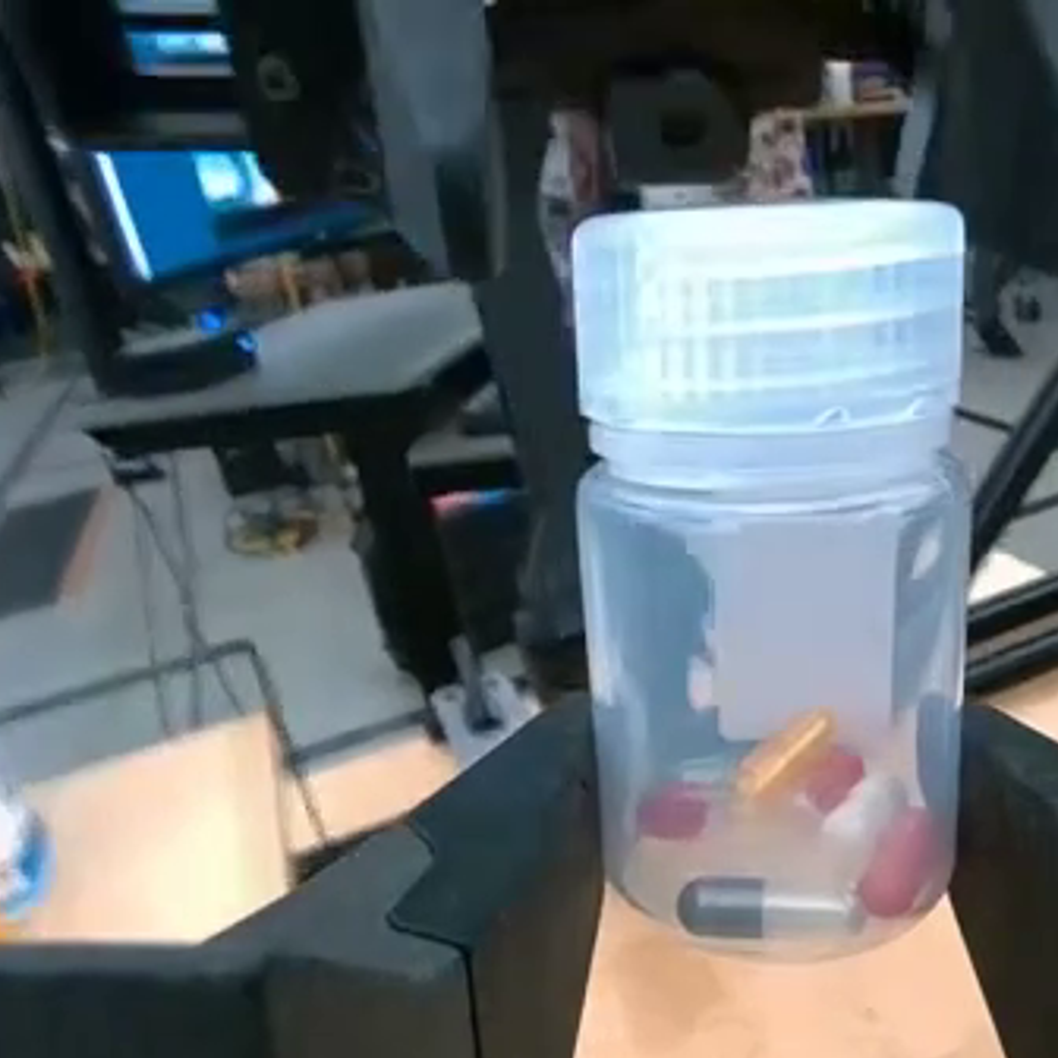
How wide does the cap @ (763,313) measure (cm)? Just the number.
1.6
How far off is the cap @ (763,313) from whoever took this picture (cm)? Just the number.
7.5
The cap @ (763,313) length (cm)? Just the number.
3.1
